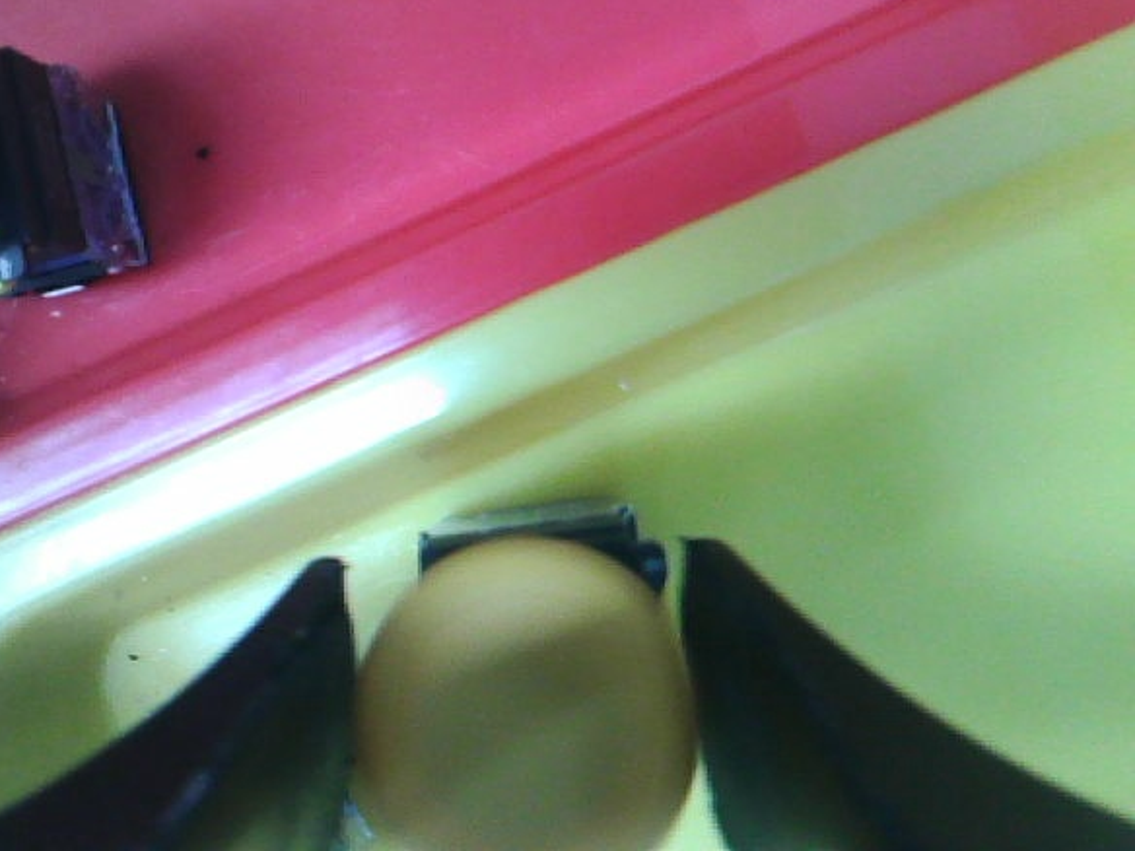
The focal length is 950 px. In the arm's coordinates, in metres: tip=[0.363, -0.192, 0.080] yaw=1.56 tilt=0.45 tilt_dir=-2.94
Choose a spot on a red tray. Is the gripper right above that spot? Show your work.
Red tray: pixel (399, 123)
Where the gripper would land: (525, 622)
Error right in the image ≈ -0.029 m
Error up in the image ≈ 0.087 m
Image right, in the arm's axes = (cos(yaw), sin(yaw)) = (cos(1.56), sin(1.56)) = (0.011, 1.000)
Image up, in the arm's axes = (-sin(yaw), cos(yaw)) = (-1.000, 0.011)
Move = error right · image right + error up · image up = -0.029 · (0.011, 1.000) + 0.087 · (-1.000, 0.011) = (-0.087, -0.028) m
New position = tip + move = (0.363, -0.192) + (-0.087, -0.028) = (0.276, -0.220) m
Length of the move = √((-0.087)² + (-0.028)²) = 0.091 m
Lined up (within 0.02 m)? 0.091 ≥ 0.02, so no
